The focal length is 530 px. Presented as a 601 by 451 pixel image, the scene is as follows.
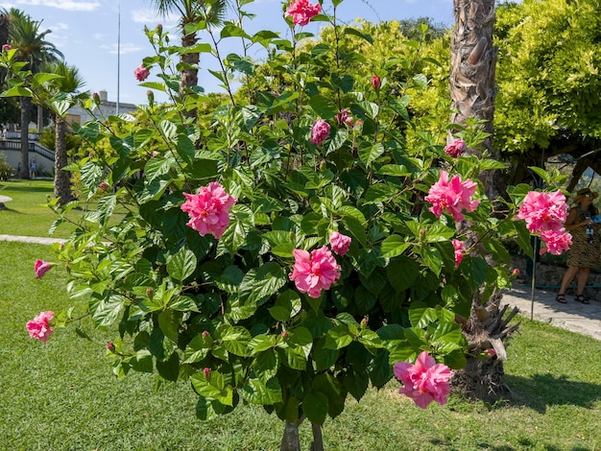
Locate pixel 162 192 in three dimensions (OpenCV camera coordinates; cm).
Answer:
(-55, -13, 210)

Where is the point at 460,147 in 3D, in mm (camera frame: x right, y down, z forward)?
(716, -351, 2361)

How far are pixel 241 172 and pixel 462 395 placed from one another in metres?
3.96

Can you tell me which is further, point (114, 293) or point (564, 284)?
point (564, 284)

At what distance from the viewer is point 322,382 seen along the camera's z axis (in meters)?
2.04

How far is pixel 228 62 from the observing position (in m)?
2.31

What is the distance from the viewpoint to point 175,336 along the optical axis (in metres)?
1.86

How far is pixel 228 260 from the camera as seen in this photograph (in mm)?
2109

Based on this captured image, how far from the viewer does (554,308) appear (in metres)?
8.92

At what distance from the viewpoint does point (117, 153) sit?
6.57 ft

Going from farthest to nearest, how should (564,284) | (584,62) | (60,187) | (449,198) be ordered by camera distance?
(60,187) → (564,284) → (584,62) → (449,198)

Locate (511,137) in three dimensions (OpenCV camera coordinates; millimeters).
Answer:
(3297, -1374, 8242)

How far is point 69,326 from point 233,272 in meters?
5.74

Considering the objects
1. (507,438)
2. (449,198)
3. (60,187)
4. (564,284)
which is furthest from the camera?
(60,187)

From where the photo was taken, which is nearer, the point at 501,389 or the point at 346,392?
the point at 346,392

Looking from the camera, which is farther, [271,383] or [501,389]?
[501,389]

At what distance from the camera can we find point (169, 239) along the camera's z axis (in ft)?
7.04

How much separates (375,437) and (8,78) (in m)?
3.62

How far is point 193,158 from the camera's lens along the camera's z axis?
192 cm

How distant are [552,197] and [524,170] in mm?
9575

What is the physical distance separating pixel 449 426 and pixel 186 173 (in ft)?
11.9

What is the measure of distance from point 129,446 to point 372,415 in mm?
2063

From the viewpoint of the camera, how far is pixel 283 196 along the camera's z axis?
2.25m
